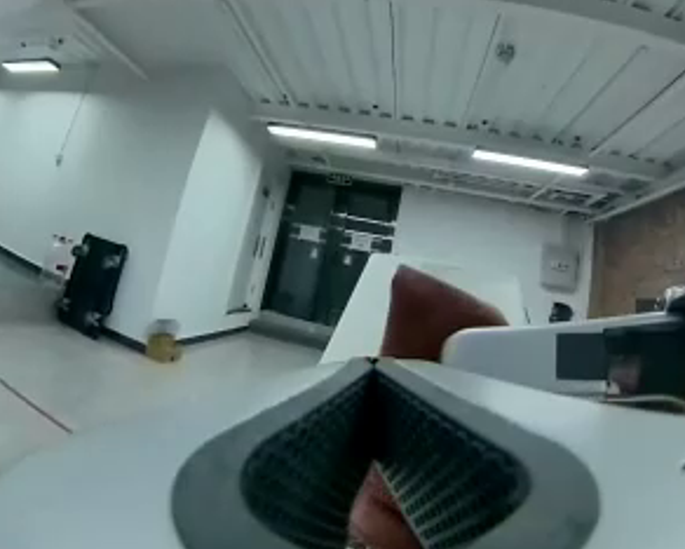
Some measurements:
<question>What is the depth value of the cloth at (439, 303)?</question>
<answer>I'd say 17.5 centimetres.</answer>
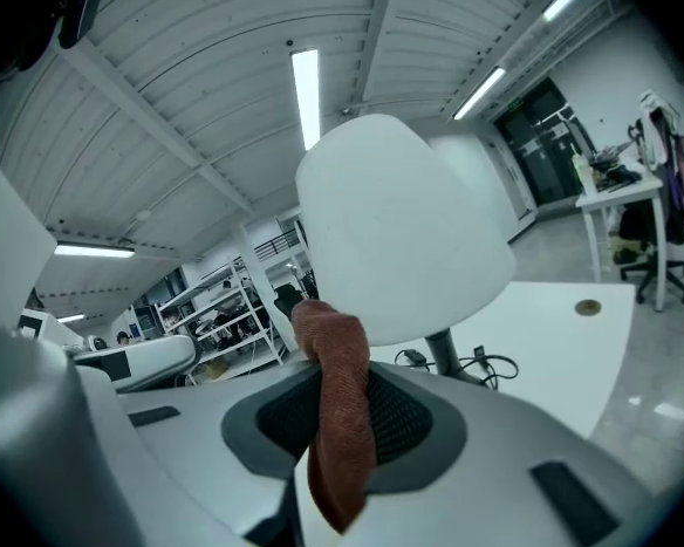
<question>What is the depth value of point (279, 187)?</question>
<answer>I'd say 310.6 centimetres.</answer>
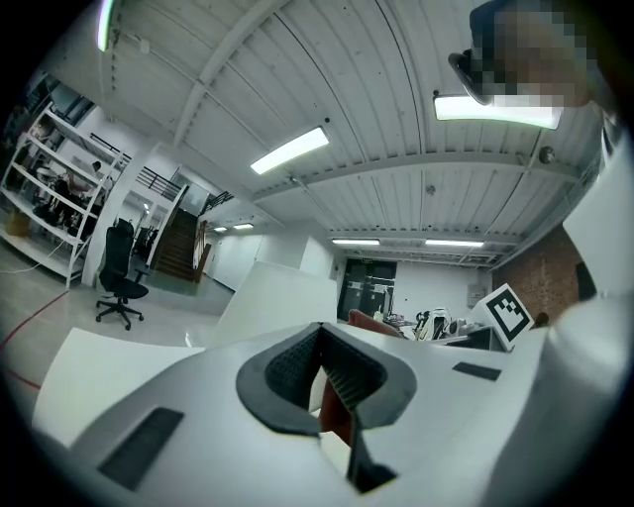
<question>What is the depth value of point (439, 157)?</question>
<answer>I'd say 126.9 centimetres.</answer>
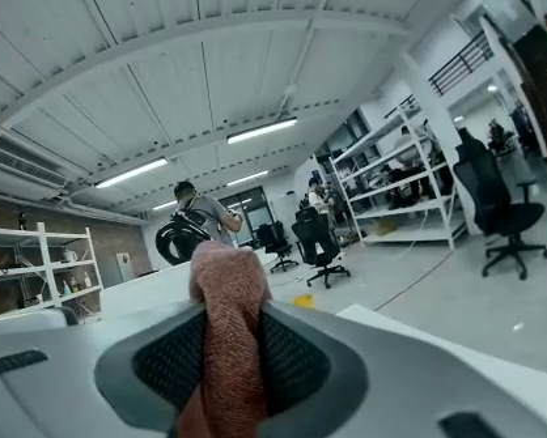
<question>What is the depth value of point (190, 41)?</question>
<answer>I'd say 116.4 centimetres.</answer>
